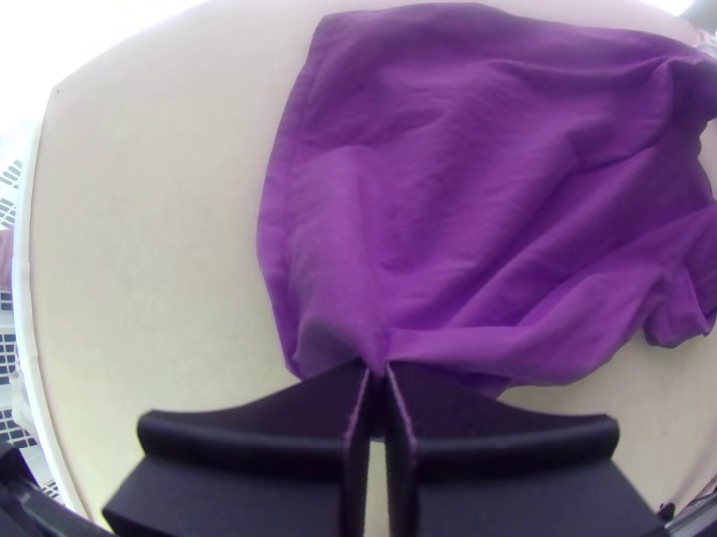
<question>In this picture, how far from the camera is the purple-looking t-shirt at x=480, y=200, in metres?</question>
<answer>0.211 metres</answer>
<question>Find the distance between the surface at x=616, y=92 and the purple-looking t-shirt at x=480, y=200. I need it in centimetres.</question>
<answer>19.6 centimetres</answer>
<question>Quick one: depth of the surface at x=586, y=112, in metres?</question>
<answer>0.217 metres</answer>
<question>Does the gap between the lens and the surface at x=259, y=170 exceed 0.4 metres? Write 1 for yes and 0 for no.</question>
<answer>0</answer>
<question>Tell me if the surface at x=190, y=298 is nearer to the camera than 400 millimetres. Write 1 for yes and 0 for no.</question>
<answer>1</answer>
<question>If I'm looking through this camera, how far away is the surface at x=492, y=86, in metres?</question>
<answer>0.222 metres</answer>
